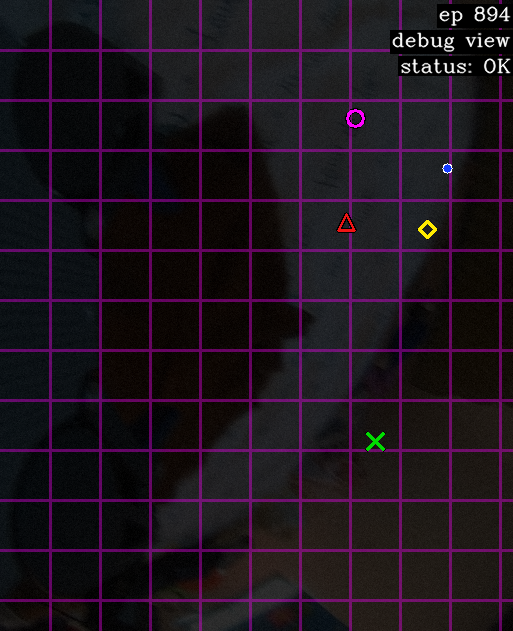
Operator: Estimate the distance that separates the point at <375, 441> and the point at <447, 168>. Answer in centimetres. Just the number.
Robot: 200.6
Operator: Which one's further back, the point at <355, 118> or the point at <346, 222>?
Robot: point at <346, 222>
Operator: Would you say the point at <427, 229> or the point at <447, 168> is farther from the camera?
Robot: point at <427, 229>
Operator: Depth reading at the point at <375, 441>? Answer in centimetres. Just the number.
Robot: 181.9
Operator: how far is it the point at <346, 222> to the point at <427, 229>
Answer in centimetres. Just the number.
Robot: 20.4
